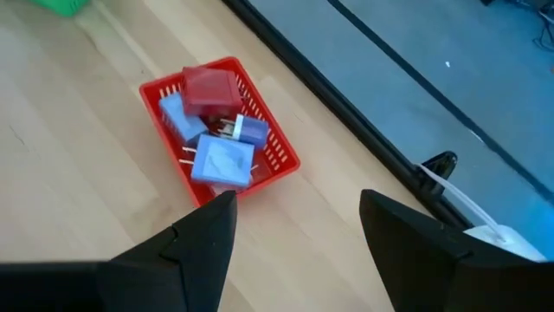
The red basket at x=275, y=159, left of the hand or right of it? left
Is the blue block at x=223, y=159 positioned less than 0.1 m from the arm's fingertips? no
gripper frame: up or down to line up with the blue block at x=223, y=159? down
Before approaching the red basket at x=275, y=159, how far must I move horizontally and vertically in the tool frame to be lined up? left 1.2 cm; down 6.3 cm
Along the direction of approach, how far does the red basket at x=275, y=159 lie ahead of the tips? roughly 20.7 cm
